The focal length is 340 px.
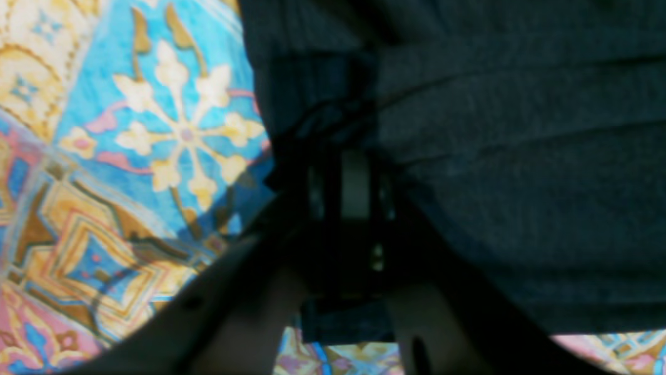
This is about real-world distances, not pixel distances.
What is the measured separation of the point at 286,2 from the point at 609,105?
0.358 ft

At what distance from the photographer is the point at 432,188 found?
12.4 centimetres

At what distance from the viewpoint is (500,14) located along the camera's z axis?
0.332ft

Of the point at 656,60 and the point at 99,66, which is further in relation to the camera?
the point at 99,66

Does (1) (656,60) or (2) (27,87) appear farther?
(2) (27,87)

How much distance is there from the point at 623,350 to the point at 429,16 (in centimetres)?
18.0

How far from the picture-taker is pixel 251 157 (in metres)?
0.14

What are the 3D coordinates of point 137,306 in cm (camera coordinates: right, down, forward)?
(-10.0, 6.1, 17.8)

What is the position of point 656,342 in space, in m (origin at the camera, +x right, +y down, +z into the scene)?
(0.155, 0.074, 0.152)

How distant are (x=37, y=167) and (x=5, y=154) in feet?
0.05

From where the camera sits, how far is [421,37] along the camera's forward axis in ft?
0.35

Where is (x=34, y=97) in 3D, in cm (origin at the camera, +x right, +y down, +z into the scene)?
(-11.8, -3.6, 13.9)

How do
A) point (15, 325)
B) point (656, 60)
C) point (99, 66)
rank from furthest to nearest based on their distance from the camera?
point (15, 325) → point (99, 66) → point (656, 60)

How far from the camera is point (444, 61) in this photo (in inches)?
4.24

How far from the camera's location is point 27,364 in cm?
20.5

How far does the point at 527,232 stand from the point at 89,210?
18.7 centimetres

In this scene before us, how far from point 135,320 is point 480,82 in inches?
7.80

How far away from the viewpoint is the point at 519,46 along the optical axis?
0.10 metres

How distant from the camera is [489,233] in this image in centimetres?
12.8

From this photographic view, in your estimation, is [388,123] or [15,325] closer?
[388,123]

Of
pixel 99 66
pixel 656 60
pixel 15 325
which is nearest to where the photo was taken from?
pixel 656 60

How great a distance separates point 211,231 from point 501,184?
12.1 centimetres

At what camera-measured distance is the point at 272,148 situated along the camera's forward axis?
0.13 m
